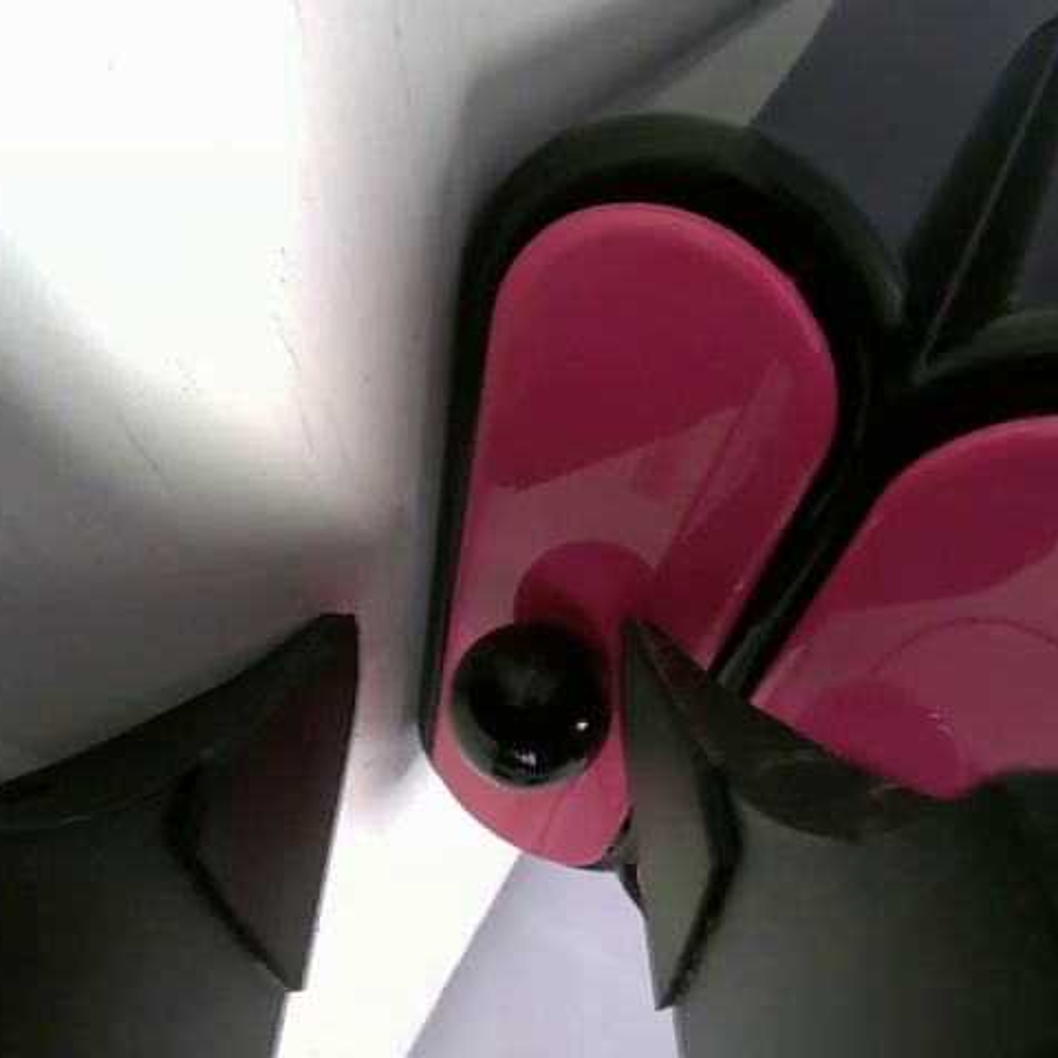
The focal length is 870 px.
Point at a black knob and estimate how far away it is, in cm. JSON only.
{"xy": [527, 704], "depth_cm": 14.3}
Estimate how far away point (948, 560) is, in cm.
11.0
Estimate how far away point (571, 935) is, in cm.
80.9
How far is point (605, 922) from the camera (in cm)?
81.4
